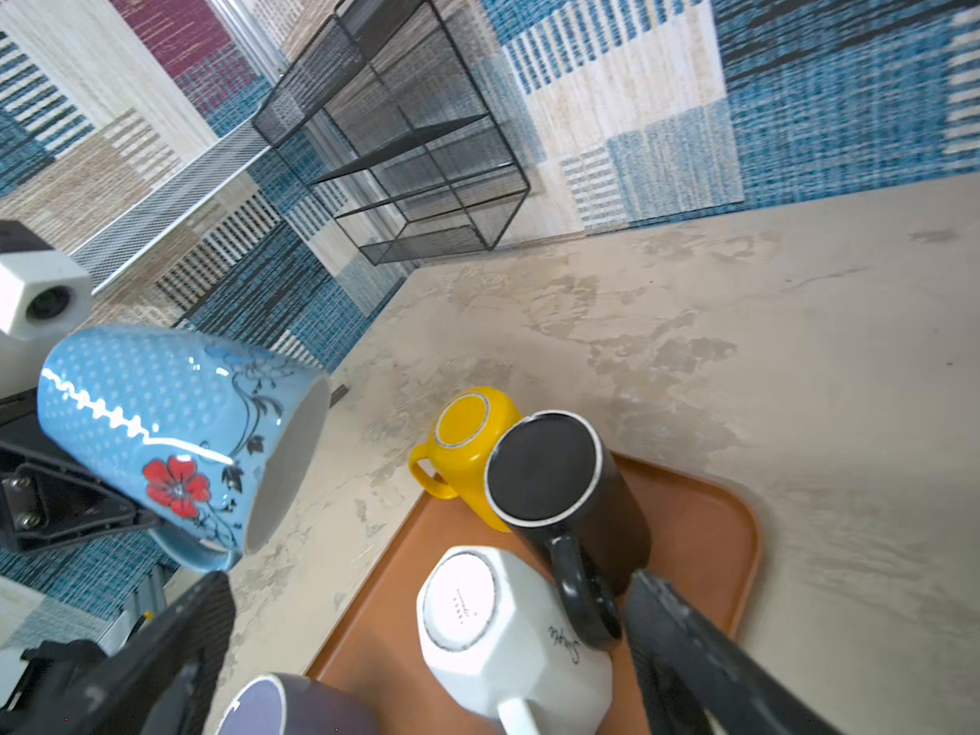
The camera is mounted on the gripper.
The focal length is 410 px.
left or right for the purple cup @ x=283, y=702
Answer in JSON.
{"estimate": "left"}
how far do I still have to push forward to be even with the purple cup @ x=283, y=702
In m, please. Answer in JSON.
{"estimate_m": 0.09}
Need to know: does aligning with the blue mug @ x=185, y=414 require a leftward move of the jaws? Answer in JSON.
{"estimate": true}
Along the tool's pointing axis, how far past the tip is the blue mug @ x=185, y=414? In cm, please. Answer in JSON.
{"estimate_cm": 7}
